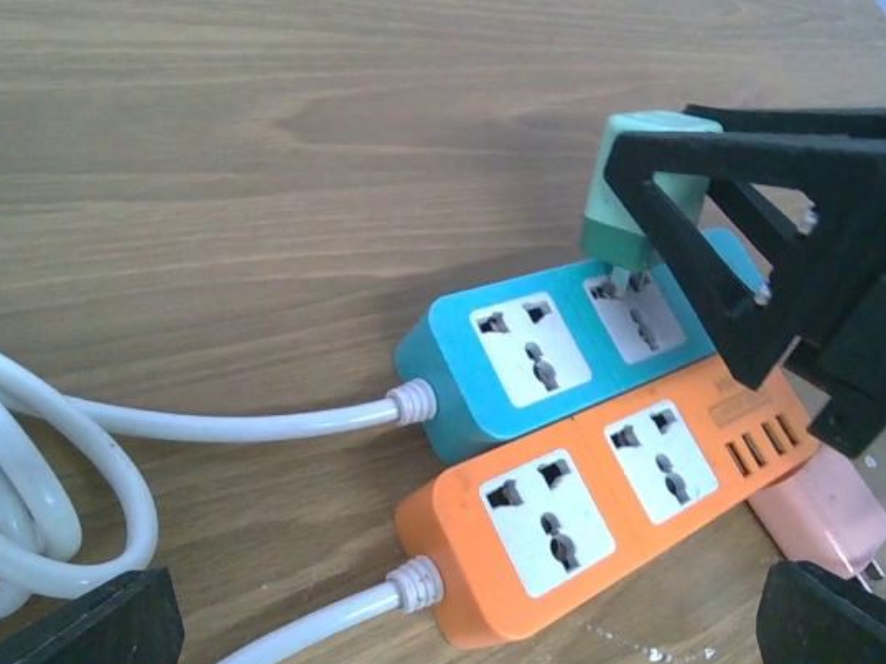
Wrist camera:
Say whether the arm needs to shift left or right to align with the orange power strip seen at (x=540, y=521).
Right!
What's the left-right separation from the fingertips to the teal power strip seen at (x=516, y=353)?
For the teal power strip seen at (x=516, y=353): 0.015 m right.
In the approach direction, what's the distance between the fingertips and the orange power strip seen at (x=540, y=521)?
Close to 0.076 m.
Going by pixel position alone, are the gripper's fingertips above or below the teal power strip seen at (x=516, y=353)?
In the shot, the gripper's fingertips are below the teal power strip seen at (x=516, y=353).
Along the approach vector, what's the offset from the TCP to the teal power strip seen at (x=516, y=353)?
That'd be 0.110 m.
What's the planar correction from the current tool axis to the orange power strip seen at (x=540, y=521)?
The in-plane displacement from the gripper axis to the orange power strip seen at (x=540, y=521) amounts to 0.021 m right and 0.044 m down.
